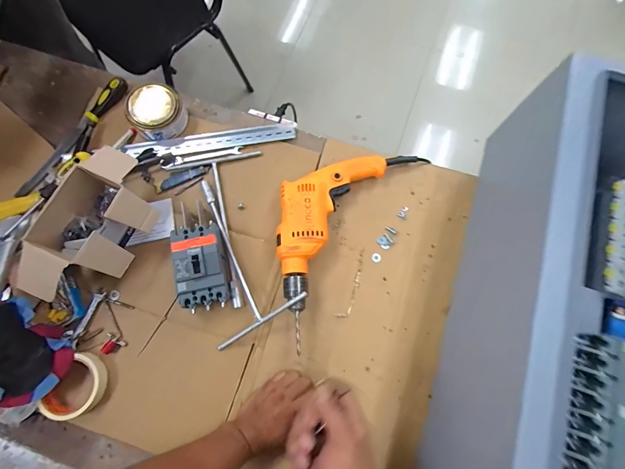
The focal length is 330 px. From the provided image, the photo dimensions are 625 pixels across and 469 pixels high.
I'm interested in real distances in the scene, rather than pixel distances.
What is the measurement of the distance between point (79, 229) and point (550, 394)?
0.706 m

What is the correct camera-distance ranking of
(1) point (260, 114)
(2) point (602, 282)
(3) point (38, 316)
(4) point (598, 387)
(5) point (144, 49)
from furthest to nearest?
(5) point (144, 49) → (1) point (260, 114) → (3) point (38, 316) → (2) point (602, 282) → (4) point (598, 387)

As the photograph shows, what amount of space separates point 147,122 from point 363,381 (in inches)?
23.51

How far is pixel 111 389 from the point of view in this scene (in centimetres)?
54.6

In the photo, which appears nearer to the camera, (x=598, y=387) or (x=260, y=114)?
(x=598, y=387)

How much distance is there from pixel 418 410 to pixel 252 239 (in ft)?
1.304

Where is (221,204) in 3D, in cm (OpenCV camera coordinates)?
(-17.0, -5.5, 62.6)

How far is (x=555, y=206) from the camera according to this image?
390mm

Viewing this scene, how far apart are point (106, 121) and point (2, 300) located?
377 mm

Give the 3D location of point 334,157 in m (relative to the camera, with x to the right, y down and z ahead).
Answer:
(0.044, -0.155, 0.671)

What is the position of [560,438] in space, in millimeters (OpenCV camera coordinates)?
(238, 196, 320)

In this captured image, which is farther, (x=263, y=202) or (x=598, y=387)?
(x=263, y=202)

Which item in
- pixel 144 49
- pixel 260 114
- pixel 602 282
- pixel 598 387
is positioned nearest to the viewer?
pixel 598 387

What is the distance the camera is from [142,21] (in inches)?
39.36

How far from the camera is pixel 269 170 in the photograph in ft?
2.116

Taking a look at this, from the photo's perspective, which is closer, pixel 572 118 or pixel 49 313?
pixel 572 118

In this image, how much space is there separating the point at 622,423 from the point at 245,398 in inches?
19.56

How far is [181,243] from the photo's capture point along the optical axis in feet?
1.778

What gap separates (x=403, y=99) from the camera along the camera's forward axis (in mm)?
1439

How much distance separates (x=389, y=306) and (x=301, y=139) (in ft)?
1.191

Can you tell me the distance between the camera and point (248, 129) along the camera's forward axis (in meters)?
0.672

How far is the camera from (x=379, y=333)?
0.569 m

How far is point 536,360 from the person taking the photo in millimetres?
343
